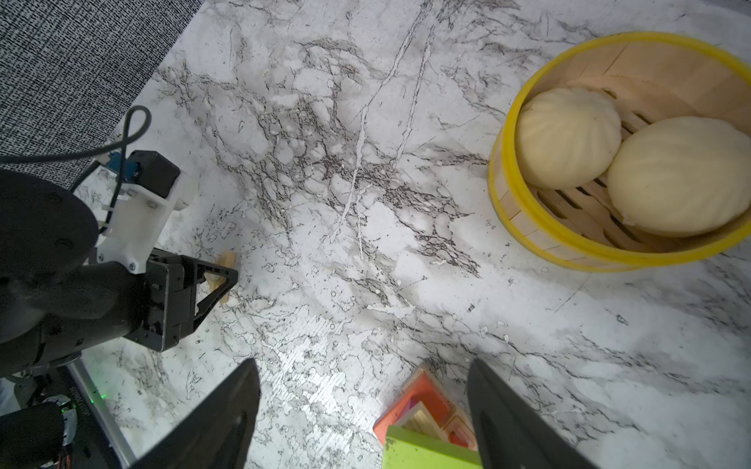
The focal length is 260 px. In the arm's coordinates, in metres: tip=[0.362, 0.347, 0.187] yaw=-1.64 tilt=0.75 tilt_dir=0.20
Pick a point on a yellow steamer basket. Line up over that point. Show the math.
Yellow steamer basket: at (663, 75)
Spot straight below the gripper: (403, 324)
Gap right in the image ≈ 0.216 m
Gap up in the image ≈ 0.182 m
Image right, in the arm's axes = (cos(yaw), sin(yaw)) = (cos(-1.64), sin(-1.64)) = (-0.069, -0.998)
Image up, in the arm's axes = (-sin(yaw), cos(yaw)) = (0.998, -0.069)
Move = gap right × image right + gap up × image up = 0.216 × (-0.069, -0.998) + 0.182 × (0.998, -0.069) = (0.167, -0.228) m
Goal = tip + move = (0.362, 0.347) + (0.167, -0.228) = (0.529, 0.119) m
Length of the move = √(0.167² + (-0.228)²) = 0.283 m
Lined up before the move (within 0.02 m)? 0.283 ≥ 0.02, so no
